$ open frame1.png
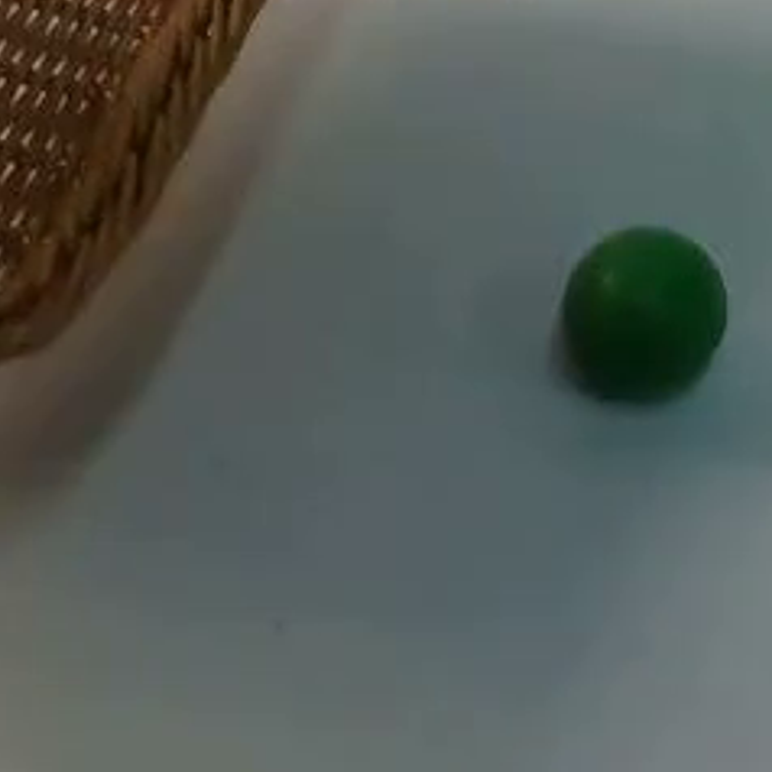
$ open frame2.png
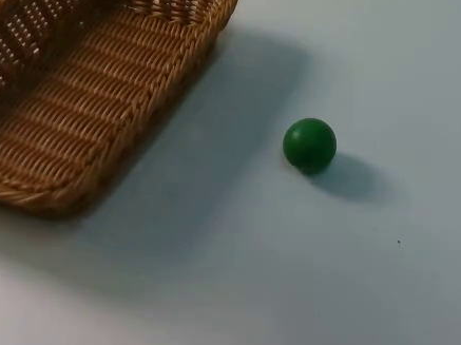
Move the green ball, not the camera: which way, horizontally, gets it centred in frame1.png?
left
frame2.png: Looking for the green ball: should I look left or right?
right
